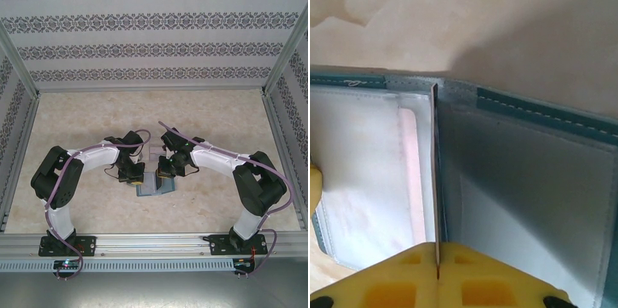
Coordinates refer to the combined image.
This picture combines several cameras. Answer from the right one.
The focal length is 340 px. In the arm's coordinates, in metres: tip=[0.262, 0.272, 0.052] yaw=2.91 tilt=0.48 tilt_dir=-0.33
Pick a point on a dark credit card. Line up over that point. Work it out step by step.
Dark credit card: at (434, 172)
Going straight down, the gripper lands at: (484, 194)
Error right in the image ≈ -0.017 m
Error up in the image ≈ 0.008 m
Image right, in the arm's axes = (cos(yaw), sin(yaw)) = (cos(2.91), sin(2.91)) = (-0.973, 0.230)
Image up, in the arm's axes = (-sin(yaw), cos(yaw)) = (-0.230, -0.973)
Move = error right · image right + error up · image up = -0.017 · (-0.973, 0.230) + 0.008 · (-0.230, -0.973) = (0.015, -0.012) m
New position = tip + move = (0.262, 0.272) + (0.015, -0.012) = (0.277, 0.260) m
Distance to move = √(0.015² + (-0.012)²) = 0.019 m
Lined up before moving (within 0.02 m)? 0.019 < 0.02, so yes
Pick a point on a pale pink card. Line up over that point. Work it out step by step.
Pale pink card: at (411, 172)
Going straight down, the gripper lands at: (484, 194)
Error right in the image ≈ -0.029 m
Error up in the image ≈ 0.005 m
Image right, in the arm's axes = (cos(yaw), sin(yaw)) = (cos(2.91), sin(2.91)) = (-0.973, 0.230)
Image up, in the arm's axes = (-sin(yaw), cos(yaw)) = (-0.230, -0.973)
Move = error right · image right + error up · image up = -0.029 · (-0.973, 0.230) + 0.005 · (-0.230, -0.973) = (0.027, -0.012) m
New position = tip + move = (0.262, 0.272) + (0.027, -0.012) = (0.289, 0.260) m
Distance to move = √(0.027² + (-0.012)²) = 0.030 m
Lined up before moving (within 0.02 m)? 0.030 ≥ 0.02, so no
